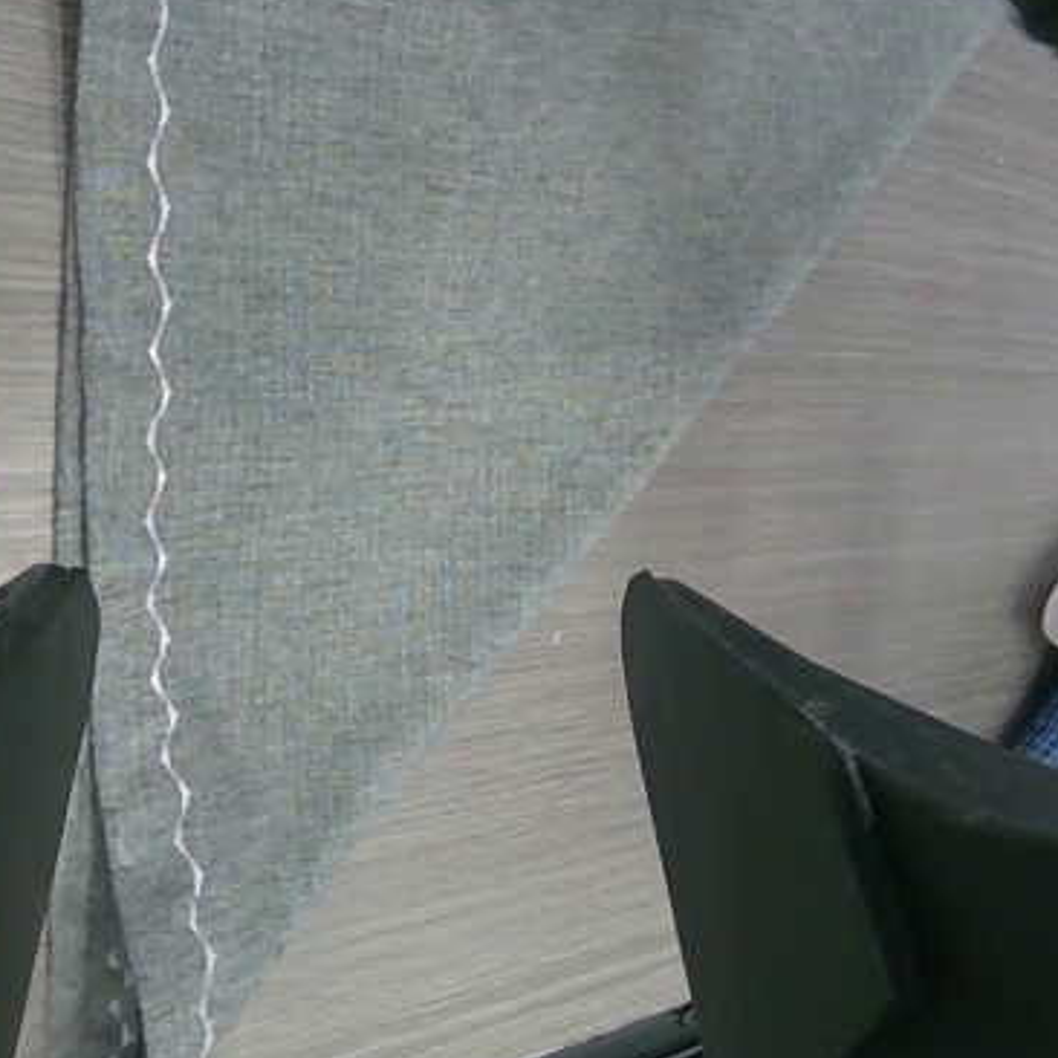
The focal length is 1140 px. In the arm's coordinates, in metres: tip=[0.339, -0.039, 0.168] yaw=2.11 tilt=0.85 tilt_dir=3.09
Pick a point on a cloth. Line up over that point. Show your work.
Cloth: pixel (478, 128)
Spot straight below the gripper: (22, 416)
Gap right in the picture ≈ 0.136 m
Gap up in the picture ≈ 0.073 m
Picture right, in the arm's axes = (cos(yaw), sin(yaw)) = (cos(2.11), sin(2.11)) = (-0.513, 0.858)
Picture up, in the arm's axes = (-sin(yaw), cos(yaw)) = (-0.858, -0.513)
Move = gap right * picture right + gap up * picture up = 0.136 * (-0.513, 0.858) + 0.073 * (-0.858, -0.513) = (-0.132, 0.079) m
New position = tip + move = (0.339, -0.039) + (-0.132, 0.079) = (0.207, 0.040) m
Distance to move = sqrt((-0.132)^2 + 0.079^2) = 0.154 m
Already lined up (within 0.02 m)? 0.154 >= 0.02, so no
